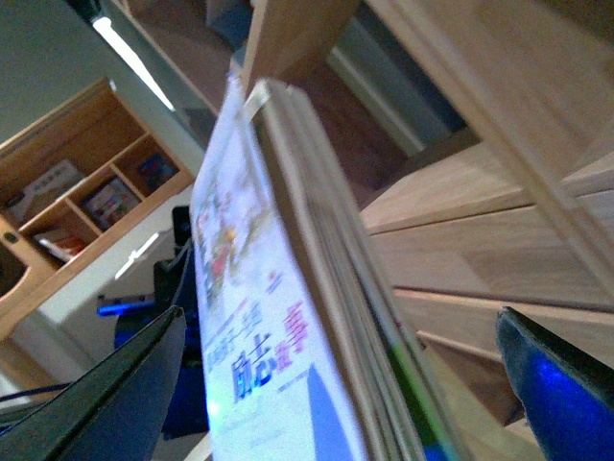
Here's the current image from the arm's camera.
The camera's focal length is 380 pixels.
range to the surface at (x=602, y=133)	12.7 in
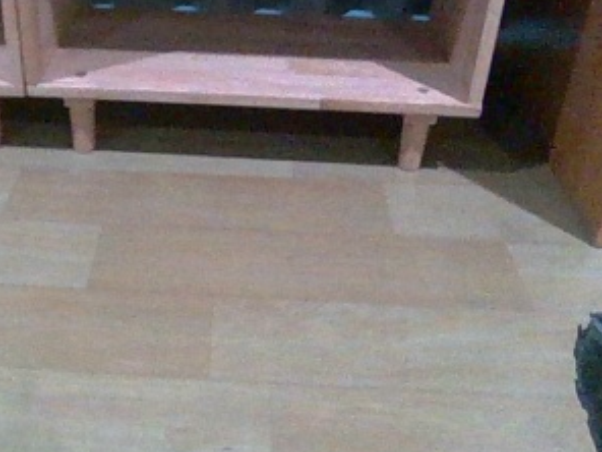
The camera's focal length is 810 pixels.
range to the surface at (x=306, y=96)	42.0 in
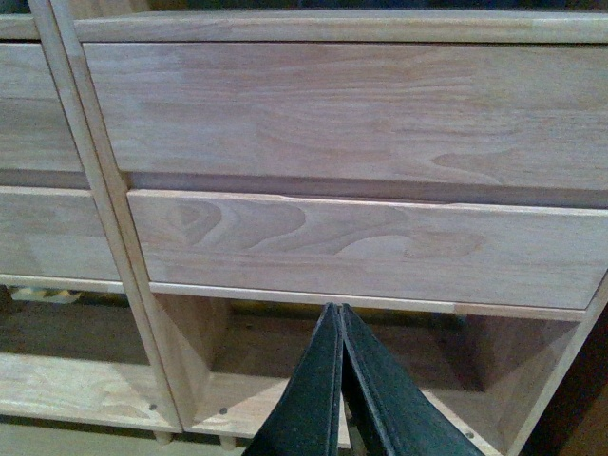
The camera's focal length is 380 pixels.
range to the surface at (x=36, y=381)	30.8 in
